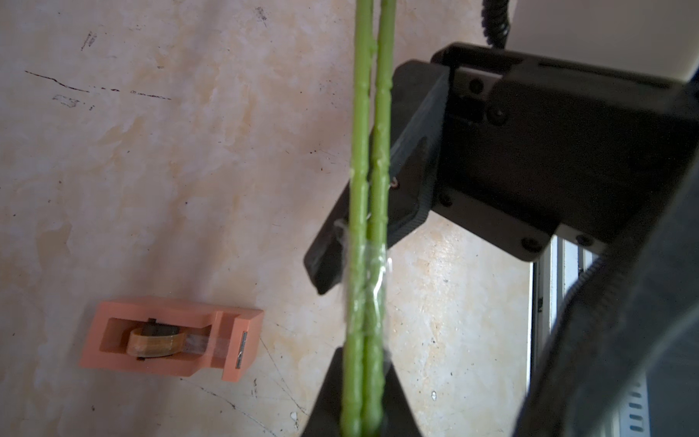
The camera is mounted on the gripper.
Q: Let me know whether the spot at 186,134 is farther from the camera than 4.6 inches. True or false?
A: true
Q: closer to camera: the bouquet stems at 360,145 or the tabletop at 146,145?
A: bouquet stems
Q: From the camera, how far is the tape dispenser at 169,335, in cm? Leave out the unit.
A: 20.4
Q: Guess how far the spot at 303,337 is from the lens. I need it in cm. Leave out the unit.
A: 26.7
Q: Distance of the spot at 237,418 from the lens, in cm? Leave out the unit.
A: 24.8
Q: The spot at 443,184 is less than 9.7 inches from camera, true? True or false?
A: true
